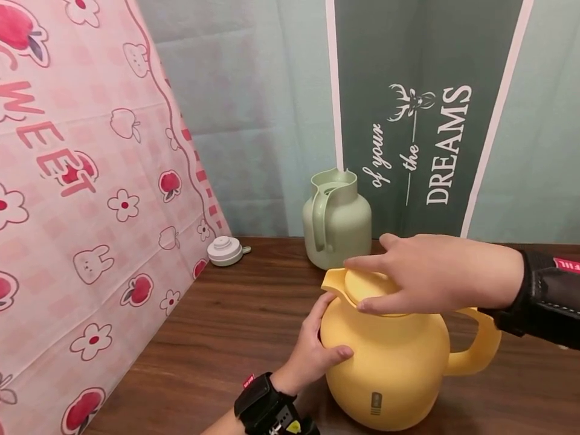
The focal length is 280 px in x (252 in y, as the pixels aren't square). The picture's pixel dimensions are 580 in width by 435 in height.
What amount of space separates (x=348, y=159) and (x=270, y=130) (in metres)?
0.196

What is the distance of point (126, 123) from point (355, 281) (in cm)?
49.5

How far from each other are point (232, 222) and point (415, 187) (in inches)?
20.25

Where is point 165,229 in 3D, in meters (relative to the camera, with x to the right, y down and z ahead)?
(-0.267, 0.029, 0.617)

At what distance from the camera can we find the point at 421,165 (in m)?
0.615

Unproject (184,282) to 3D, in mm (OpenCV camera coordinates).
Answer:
(-250, 173, 679)

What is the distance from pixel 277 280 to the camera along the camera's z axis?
0.669 meters

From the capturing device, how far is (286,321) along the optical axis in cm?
55.9

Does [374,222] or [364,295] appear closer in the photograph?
[364,295]

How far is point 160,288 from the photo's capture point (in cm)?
61.3

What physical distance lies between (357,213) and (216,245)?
1.232ft

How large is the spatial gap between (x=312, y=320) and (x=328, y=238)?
243 millimetres

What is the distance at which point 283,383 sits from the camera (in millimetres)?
342

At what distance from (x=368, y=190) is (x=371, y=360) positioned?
1.580 ft

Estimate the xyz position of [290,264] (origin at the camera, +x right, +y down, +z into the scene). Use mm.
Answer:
(2, 133, 706)

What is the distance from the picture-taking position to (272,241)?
0.794 m

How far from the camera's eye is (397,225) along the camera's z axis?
0.705 m

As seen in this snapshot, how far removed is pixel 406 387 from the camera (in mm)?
290

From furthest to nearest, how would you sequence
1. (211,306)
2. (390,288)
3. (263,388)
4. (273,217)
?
(273,217) → (211,306) → (263,388) → (390,288)

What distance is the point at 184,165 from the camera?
662 millimetres

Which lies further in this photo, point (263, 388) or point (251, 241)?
point (251, 241)

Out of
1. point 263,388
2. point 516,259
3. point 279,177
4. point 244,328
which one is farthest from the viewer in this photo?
point 279,177

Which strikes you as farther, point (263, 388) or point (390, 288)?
point (263, 388)
